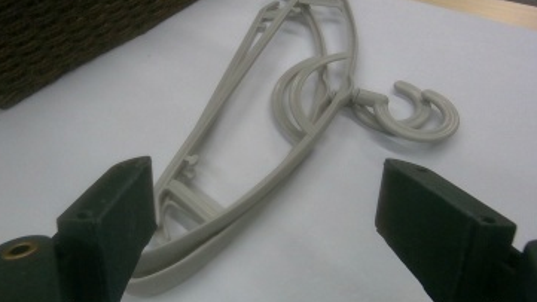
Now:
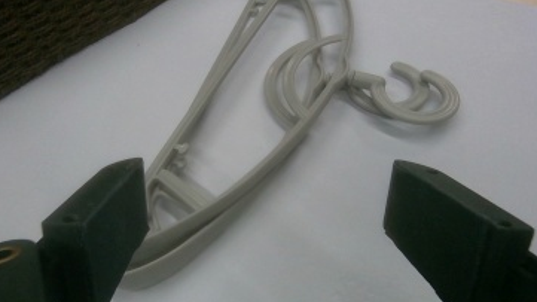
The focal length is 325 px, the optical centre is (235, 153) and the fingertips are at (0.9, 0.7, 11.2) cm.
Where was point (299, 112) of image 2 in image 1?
[305, 128]
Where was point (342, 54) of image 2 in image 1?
[347, 71]
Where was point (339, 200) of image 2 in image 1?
[343, 213]
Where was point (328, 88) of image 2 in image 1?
[333, 105]
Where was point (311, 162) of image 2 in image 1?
[316, 177]
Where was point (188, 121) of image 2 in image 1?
[198, 133]
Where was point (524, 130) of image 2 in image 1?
[521, 149]
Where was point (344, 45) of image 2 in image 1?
[348, 63]
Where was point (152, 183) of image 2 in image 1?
[163, 193]
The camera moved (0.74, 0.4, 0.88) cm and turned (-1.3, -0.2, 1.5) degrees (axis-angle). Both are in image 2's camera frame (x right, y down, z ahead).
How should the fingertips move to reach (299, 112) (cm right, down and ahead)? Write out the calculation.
In image 1: (305, 128)
Lens distortion: small
Without the rotation = (305, 128) rotated by (1.3, 0.2, -1.5) degrees = (306, 119)
Parallax in x = 306 - 299 = 7 px, too small to triangulate
Depth ~ 26.6 cm
Right of the camera = (x - centre x) * depth / focal length = (299 - 235) * 26.6 / 325 = 5.2 cm
Down from the camera = (y - centre y) * depth / focal length = (112 - 153) * 26.6 / 325 = -3.4 cm
From the fingertips = (right, down, depth) - fingertips = (5.2, -3.4, 26.6) - (0.9, 0.7, 11.2) = (4.3, -4.1, 15.4) cm
Between the fingers? no
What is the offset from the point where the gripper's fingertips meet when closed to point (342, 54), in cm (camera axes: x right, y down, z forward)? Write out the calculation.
In image 1: (347, 71)
Lens distortion: small
Without the rotation = (347, 71) rotated by (1.3, 0.2, -1.5) degrees = (347, 60)
Parallax in y = 60 - 54 = 6 px, too small to triangulate
Depth ~ 30.0 cm
Right of the camera = (x - centre x) * depth / focal length = (342 - 235) * 30.0 / 325 = 9.9 cm
Down from the camera = (y - centre y) * depth / focal length = (54 - 153) * 30.0 / 325 = -9.1 cm
From the fingertips = (right, down, depth) - fingertips = (9.9, -9.1, 30.0) - (0.9, 0.7, 11.2) = (9.0, -9.8, 18.8) cm
Between the fingers? no
